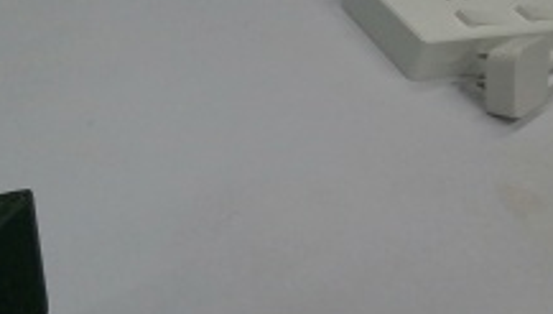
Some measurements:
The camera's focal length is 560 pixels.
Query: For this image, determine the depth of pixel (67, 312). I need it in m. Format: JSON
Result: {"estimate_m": 0.176}
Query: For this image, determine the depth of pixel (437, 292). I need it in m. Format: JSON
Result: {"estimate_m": 0.203}
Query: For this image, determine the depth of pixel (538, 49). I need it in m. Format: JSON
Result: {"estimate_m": 0.288}
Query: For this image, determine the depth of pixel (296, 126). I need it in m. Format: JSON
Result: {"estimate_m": 0.266}
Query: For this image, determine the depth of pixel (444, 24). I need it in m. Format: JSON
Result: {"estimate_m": 0.313}
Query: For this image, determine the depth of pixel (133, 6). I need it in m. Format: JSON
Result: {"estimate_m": 0.329}
